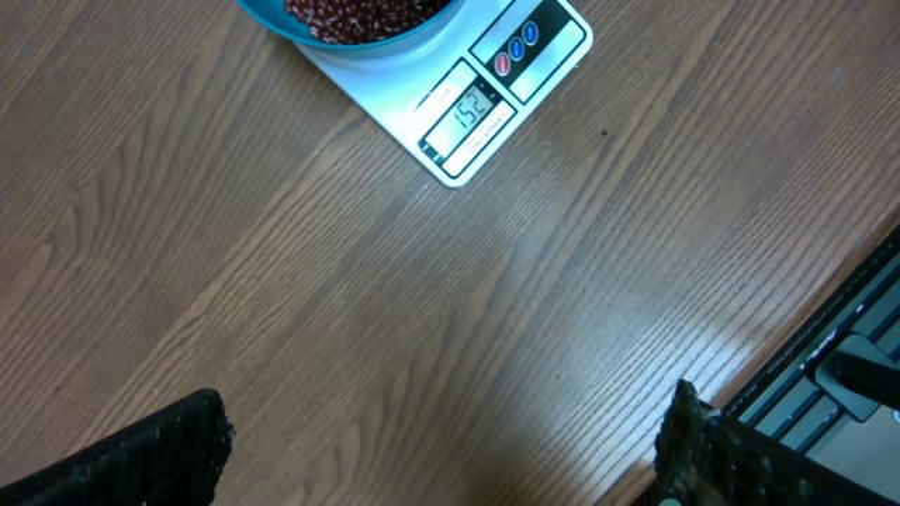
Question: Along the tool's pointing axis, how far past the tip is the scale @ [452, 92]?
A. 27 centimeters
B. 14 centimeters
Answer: A.

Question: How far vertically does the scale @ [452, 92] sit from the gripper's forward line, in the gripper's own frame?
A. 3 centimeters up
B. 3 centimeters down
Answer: A.

